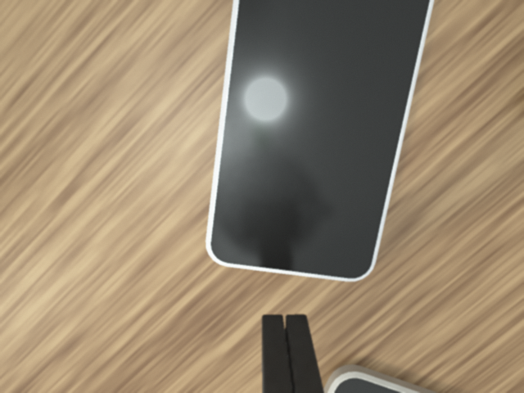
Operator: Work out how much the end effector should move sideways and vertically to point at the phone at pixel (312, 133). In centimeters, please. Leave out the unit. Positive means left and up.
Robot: (-1.2, +6.9)
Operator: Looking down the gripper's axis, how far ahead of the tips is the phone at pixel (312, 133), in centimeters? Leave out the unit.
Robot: 2.7
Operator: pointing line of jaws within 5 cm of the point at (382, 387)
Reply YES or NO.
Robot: NO
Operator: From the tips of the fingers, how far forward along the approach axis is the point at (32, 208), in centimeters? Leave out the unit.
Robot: 3.5
